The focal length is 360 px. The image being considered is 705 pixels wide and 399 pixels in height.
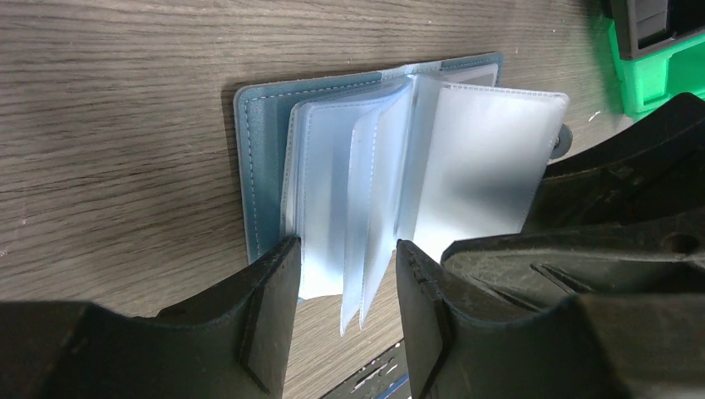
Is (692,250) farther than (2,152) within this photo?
Yes

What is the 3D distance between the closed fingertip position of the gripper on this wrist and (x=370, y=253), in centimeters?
2.1

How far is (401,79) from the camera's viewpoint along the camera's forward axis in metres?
0.15

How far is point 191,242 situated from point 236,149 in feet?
0.12

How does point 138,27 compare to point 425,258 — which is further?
point 425,258

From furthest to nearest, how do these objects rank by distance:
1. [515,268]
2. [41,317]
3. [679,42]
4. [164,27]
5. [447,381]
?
1. [679,42]
2. [515,268]
3. [164,27]
4. [447,381]
5. [41,317]

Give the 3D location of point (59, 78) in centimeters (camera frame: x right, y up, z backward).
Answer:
(-6.7, 2.8, -8.1)

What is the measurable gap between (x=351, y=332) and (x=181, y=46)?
0.19 m

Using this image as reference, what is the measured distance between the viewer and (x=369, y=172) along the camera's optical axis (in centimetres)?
14.4

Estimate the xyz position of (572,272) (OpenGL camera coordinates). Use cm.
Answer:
(8.6, -2.8, -14.0)

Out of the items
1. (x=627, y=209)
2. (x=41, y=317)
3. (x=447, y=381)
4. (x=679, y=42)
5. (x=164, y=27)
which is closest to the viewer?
(x=41, y=317)

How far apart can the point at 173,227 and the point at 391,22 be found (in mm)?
109

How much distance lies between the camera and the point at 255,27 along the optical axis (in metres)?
0.10

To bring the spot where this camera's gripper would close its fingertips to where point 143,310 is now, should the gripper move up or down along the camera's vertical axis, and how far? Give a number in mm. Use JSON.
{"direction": "down", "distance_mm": 19}

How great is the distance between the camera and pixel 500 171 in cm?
15.3

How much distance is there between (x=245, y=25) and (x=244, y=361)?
0.292ft

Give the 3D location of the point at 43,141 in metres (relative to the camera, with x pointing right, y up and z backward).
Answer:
(-0.073, 0.014, -0.084)

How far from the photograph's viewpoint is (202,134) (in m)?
0.11

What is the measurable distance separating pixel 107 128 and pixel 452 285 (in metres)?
0.10

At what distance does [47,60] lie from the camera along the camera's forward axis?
7.8cm

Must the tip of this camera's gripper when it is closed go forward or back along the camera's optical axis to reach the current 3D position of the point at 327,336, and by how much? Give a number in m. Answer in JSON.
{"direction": "forward", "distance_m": 0.059}

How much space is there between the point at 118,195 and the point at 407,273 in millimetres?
87

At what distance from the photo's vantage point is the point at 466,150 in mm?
154

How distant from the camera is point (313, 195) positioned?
0.14 meters

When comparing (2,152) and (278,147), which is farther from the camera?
(278,147)

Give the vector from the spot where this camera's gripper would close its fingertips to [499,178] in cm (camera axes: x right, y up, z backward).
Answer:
(6.6, 2.8, -0.5)

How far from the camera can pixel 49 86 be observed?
0.08 metres
